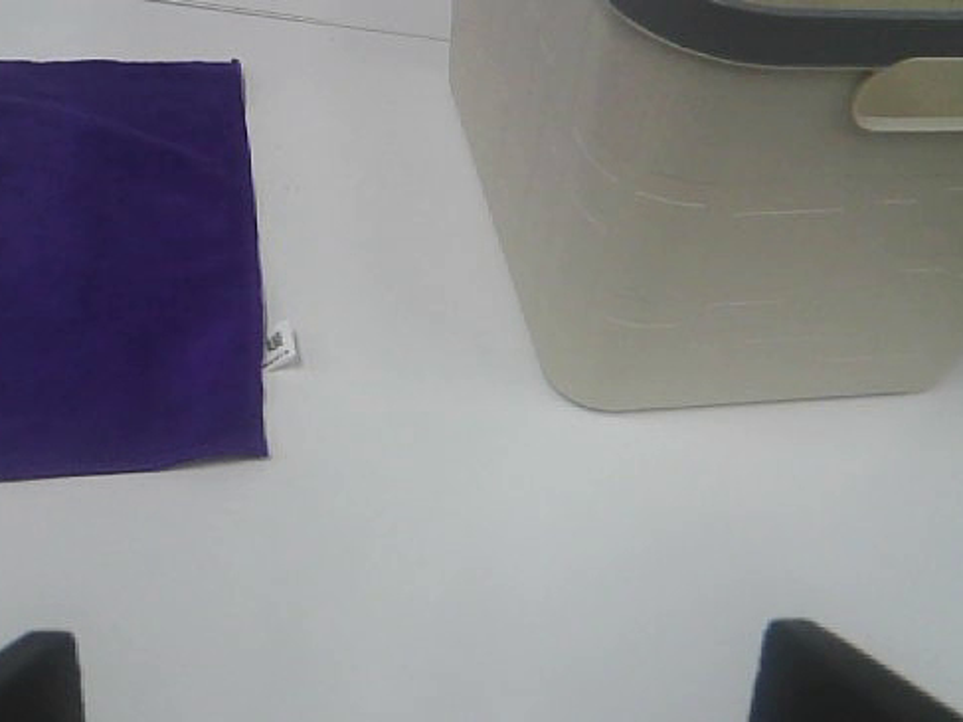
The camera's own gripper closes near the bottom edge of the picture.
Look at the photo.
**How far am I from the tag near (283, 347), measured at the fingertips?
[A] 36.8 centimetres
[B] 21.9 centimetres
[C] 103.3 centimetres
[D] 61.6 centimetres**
A

